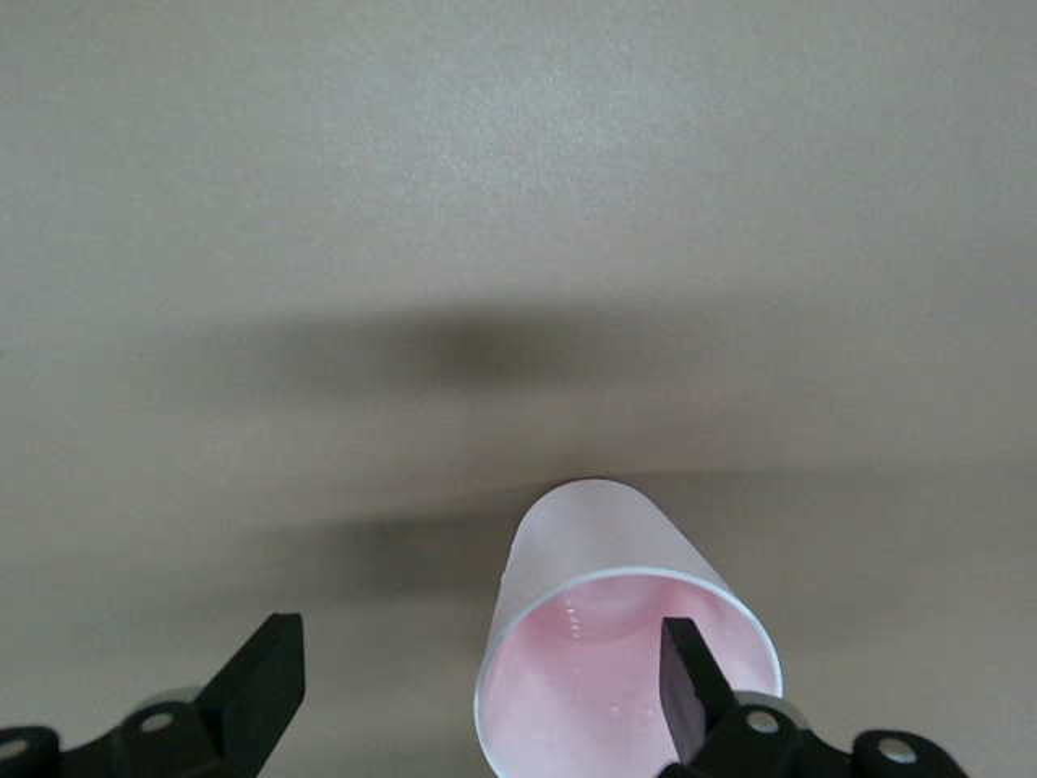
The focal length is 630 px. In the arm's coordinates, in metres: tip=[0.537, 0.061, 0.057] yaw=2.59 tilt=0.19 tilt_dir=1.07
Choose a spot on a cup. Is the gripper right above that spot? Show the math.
Cup: pixel (600, 566)
Spot straight below the gripper: (484, 633)
Gap right in the image ≈ 0.028 m
Gap up in the image ≈ 0.025 m
Image right, in the arm's axes = (cos(yaw), sin(yaw)) = (cos(2.59), sin(2.59)) = (-0.852, 0.524)
Image up, in the arm's axes = (-sin(yaw), cos(yaw)) = (-0.524, -0.852)
Move = gap right × image right + gap up × image up = 0.028 × (-0.852, 0.524) + 0.025 × (-0.524, -0.852) = (-0.037, -0.007) m
Target = tip + move = (0.537, 0.061) + (-0.037, -0.007) = (0.500, 0.054) m
Distance to move = √((-0.037)² + (-0.007)²) = 0.038 m
Lined up (within 0.02 m)? 0.038 ≥ 0.02, so no
